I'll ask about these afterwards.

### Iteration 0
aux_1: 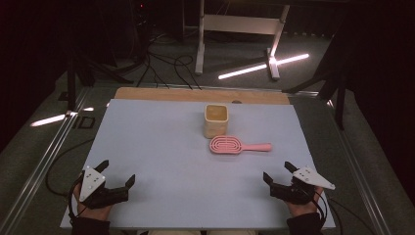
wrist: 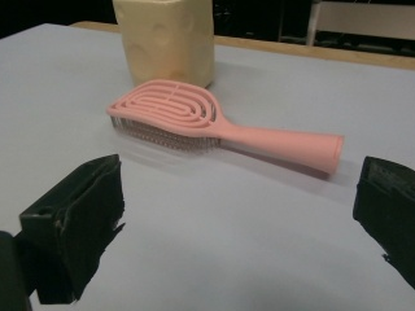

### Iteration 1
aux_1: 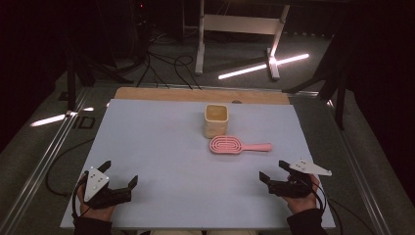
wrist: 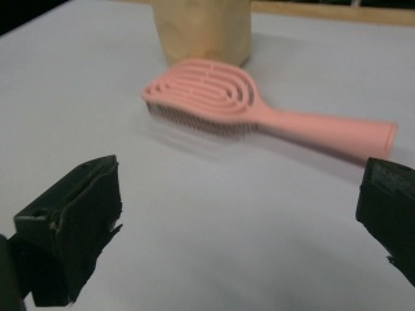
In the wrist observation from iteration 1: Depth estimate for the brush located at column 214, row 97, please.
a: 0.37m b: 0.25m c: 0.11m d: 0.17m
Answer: b: 0.25m
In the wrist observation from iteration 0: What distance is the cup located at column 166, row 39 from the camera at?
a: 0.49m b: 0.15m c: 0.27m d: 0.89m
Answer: c: 0.27m
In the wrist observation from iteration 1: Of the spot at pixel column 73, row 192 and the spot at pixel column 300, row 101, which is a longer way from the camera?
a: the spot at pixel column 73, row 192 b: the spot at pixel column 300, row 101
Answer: b: the spot at pixel column 300, row 101
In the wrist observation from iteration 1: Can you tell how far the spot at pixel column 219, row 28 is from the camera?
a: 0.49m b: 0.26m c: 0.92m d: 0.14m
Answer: b: 0.26m
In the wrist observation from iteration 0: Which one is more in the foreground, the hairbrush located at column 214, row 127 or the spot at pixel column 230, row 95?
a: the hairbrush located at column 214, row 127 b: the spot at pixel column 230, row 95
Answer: a: the hairbrush located at column 214, row 127
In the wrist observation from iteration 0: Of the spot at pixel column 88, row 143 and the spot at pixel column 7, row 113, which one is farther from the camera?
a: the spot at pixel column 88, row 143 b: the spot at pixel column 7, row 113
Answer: b: the spot at pixel column 7, row 113
